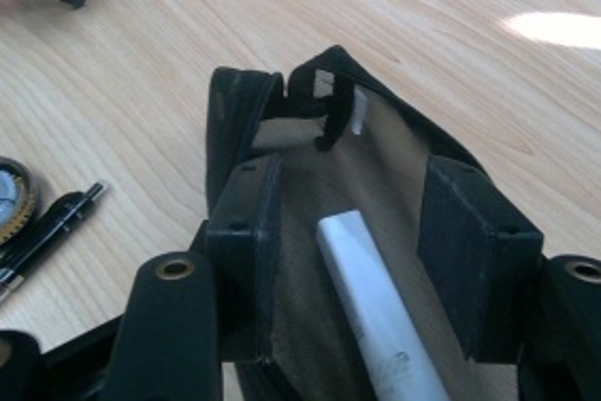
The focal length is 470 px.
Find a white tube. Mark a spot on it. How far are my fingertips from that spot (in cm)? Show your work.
Where the fingertips would meet: at (342, 201), depth: about 11.2 cm
White tube: at (382, 331), depth: about 16.8 cm
Forward = object depth - fingertip depth = 16.8 - 11.2 = 5.6 cm
Right of the fingertips: about 1.9 cm
Down from the fingertips: about 5.1 cm
Distance = sqrt(forward^2 + right^2 + down^2) = sqrt(5.6^2 + 1.9^2 + 5.1^2) = 7.8 cm
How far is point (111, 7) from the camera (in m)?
0.31
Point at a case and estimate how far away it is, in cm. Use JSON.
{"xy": [241, 116], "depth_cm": 16.6}
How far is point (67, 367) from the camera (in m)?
0.06
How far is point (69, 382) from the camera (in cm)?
6.2
